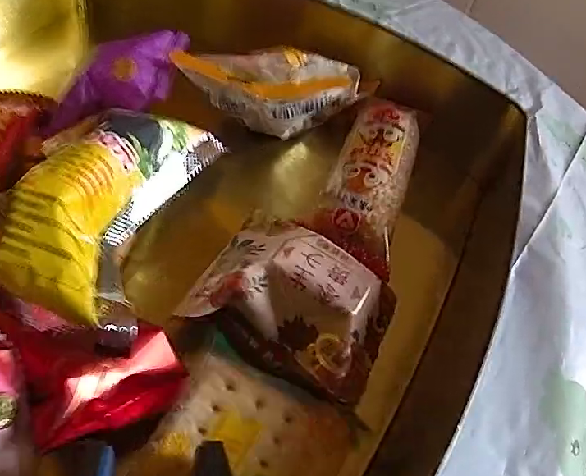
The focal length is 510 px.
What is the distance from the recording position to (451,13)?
0.399m

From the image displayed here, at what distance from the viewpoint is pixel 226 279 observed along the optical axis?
0.153 m

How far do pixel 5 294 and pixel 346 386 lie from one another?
0.105m

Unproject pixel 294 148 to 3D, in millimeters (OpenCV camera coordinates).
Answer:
(2, -41, 232)

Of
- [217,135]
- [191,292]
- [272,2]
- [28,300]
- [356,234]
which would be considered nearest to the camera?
[28,300]

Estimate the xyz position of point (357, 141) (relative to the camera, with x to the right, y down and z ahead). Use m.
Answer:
(0.029, -0.042, 0.215)

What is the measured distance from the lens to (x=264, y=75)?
20.1cm

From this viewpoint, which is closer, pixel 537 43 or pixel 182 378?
pixel 182 378

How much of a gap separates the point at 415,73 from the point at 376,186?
8.3 cm

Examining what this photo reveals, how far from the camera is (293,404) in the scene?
0.140 meters

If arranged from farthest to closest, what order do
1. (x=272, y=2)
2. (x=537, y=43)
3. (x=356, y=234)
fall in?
(x=537, y=43) > (x=272, y=2) > (x=356, y=234)

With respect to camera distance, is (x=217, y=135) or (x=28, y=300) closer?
(x=28, y=300)

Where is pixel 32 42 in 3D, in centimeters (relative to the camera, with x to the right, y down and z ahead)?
(-14.4, -12.3, 25.7)

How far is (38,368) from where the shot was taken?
0.402 ft

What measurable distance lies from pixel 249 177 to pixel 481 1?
1226 mm

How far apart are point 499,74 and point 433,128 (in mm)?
148

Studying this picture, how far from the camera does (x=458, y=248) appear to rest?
22.2 centimetres

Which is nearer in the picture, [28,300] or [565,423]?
[28,300]

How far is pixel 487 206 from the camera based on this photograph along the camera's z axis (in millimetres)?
219

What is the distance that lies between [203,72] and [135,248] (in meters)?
0.079

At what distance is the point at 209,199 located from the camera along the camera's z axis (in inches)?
8.00

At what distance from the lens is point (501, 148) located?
0.756 ft

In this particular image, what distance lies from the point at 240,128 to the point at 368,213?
3.26 inches
